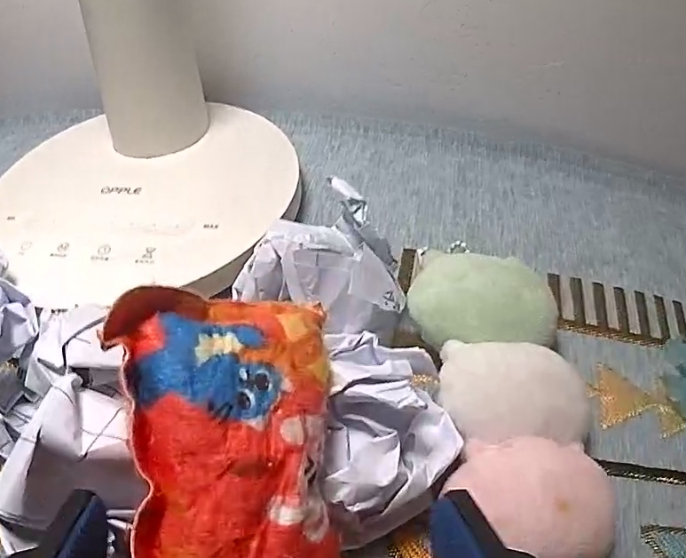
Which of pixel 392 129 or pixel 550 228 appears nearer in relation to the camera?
pixel 550 228

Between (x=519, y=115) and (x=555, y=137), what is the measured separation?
2.4 centimetres

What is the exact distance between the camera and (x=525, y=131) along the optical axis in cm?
27.7

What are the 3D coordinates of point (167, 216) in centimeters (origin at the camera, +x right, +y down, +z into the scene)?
(-6.9, -2.6, 21.1)

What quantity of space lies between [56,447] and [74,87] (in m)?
0.27

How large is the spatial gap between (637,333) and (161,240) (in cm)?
19.1

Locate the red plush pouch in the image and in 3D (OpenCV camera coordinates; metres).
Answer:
[233,490], at (-0.020, 0.040, 0.098)

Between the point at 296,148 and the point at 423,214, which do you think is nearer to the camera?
the point at 423,214

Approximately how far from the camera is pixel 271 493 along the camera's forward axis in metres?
0.10

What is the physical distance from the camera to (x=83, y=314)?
146 mm

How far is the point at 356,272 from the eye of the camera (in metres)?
0.16

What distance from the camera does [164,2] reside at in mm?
198

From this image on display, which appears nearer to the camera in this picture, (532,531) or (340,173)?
(532,531)

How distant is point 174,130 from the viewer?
0.24 meters

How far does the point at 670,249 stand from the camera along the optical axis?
236mm

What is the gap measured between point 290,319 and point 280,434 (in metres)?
0.03

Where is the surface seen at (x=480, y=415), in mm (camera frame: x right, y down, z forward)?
(37, 35, 141)

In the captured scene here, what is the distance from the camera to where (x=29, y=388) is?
0.14 m
